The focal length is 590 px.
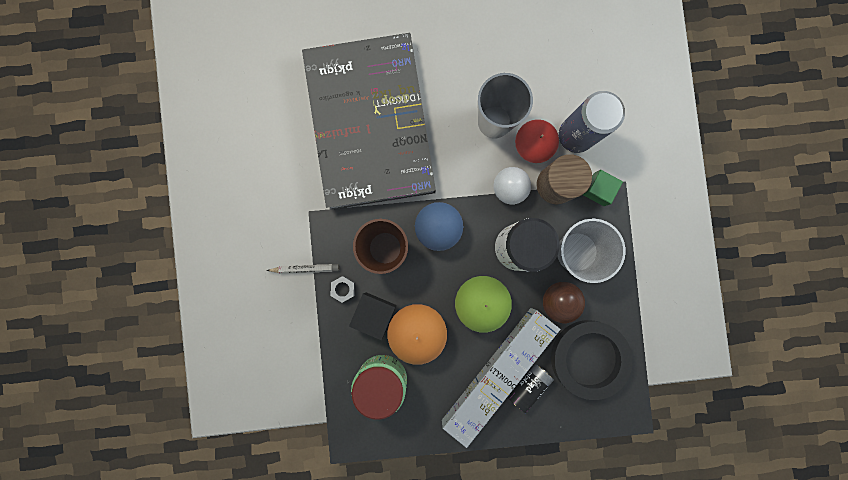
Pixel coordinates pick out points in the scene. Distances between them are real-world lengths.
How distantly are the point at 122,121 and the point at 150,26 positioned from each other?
0.909 feet

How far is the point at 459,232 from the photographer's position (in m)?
0.797

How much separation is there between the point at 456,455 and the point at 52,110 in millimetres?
1463

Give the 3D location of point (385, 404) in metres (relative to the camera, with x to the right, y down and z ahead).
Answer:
(-0.048, 0.206, 0.742)

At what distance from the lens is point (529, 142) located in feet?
2.630

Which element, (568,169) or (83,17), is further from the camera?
(83,17)

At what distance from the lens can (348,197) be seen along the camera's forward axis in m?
0.818

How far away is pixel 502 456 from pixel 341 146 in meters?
1.111

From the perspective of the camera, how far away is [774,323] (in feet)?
5.316

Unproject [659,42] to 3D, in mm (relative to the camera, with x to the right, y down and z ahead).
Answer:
(341, -286, 860)

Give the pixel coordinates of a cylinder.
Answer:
[564, 179]

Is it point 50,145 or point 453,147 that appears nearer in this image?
point 453,147

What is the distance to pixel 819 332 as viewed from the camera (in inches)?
63.74

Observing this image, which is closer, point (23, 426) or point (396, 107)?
point (396, 107)

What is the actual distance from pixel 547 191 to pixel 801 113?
4.109 feet

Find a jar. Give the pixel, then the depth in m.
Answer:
(379, 387), 0.743 m

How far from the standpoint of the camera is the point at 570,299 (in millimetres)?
788

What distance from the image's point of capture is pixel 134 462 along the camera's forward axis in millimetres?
1606

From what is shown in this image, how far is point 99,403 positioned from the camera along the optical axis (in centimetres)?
161.2
